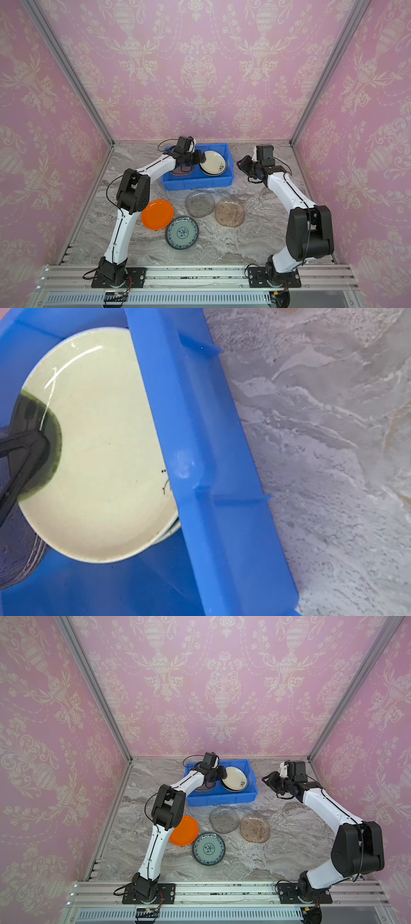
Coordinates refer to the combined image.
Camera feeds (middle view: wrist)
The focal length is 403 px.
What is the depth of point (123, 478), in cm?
29.5
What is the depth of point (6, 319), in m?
0.290
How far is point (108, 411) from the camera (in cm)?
30.1
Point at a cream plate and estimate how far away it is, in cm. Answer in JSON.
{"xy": [110, 461], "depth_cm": 30.0}
